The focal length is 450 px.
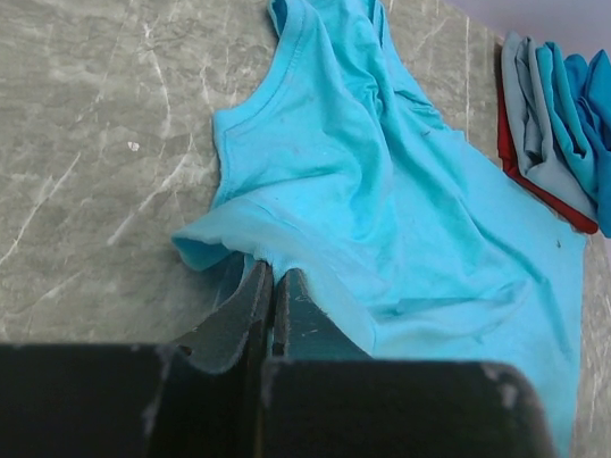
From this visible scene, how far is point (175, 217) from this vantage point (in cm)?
29.3

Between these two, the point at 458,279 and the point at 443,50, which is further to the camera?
the point at 443,50

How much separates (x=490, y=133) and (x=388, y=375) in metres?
0.610

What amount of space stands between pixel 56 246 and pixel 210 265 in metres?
0.094

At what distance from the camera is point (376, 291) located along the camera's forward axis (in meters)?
0.381

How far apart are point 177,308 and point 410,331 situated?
216mm

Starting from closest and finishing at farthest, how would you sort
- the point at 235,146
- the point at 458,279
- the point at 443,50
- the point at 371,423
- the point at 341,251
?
1. the point at 371,423
2. the point at 235,146
3. the point at 341,251
4. the point at 458,279
5. the point at 443,50

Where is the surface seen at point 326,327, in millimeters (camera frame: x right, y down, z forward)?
(4, 20, 90)

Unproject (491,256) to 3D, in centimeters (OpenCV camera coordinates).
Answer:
(21.2, 3.1, 51.1)

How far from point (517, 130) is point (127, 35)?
1.593ft

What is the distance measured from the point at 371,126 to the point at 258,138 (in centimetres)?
10.8

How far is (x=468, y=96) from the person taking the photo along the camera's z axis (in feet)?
1.848

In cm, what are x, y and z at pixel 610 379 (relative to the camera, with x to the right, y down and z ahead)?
(44.6, 21.9, 65.8)

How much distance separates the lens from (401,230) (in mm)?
422

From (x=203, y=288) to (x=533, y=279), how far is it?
45.5 centimetres

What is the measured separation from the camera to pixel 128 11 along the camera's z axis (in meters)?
0.300

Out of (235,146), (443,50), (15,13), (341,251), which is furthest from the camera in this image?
(443,50)

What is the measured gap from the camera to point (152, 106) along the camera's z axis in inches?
11.72

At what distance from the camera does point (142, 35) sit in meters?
0.302

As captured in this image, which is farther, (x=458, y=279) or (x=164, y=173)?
(x=458, y=279)

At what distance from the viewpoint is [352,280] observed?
1.199 feet

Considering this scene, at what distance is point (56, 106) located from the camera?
0.259m

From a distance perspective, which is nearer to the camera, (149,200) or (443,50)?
(149,200)
